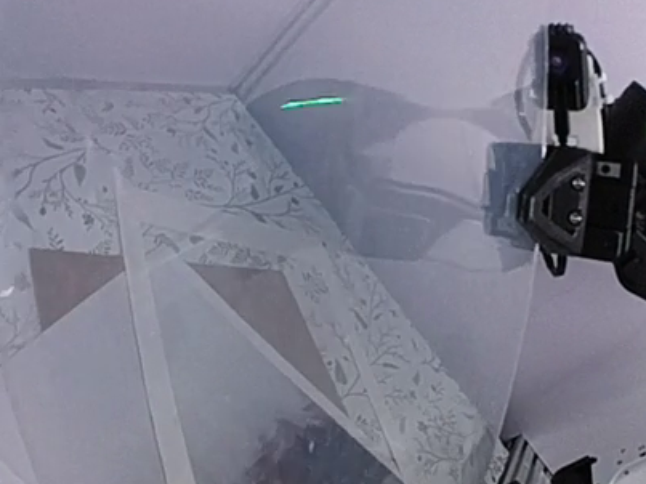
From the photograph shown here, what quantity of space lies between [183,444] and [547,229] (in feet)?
1.012

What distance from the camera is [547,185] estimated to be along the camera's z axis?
0.277 metres

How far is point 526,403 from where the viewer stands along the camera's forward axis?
781 millimetres

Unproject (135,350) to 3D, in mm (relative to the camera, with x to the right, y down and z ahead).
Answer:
(-154, 87, 425)

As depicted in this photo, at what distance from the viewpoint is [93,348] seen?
1.304 ft

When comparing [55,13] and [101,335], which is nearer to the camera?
[101,335]

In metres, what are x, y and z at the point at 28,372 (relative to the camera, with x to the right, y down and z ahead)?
(-0.214, 0.092, 0.348)

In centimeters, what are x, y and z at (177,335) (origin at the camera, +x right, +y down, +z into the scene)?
(-12.9, 8.2, 46.6)

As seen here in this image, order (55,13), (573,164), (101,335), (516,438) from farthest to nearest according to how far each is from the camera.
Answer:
(516,438) → (55,13) → (101,335) → (573,164)

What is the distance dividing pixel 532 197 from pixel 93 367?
32.9cm

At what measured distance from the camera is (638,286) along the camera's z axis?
390mm

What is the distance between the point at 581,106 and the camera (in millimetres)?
306

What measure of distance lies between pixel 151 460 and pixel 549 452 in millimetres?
663

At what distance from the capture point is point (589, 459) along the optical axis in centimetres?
54.9

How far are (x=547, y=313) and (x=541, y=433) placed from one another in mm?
207

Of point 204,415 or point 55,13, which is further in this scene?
point 55,13

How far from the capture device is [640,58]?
61.3cm

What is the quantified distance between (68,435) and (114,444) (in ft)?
0.118

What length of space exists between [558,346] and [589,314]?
2.67 inches

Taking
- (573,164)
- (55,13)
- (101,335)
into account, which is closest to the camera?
(573,164)

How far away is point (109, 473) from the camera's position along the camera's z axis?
344mm

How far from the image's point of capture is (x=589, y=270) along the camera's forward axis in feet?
2.292
